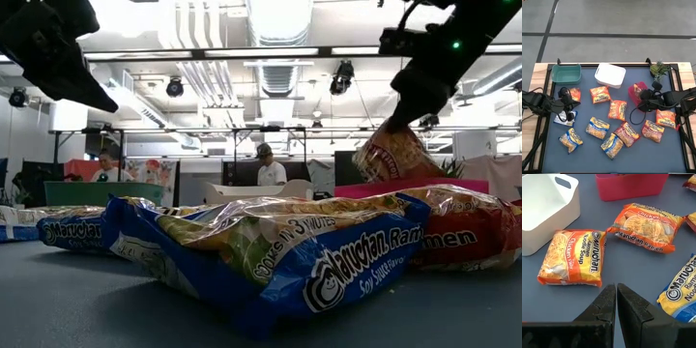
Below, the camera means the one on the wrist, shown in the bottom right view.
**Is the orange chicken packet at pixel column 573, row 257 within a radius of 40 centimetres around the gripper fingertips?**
yes

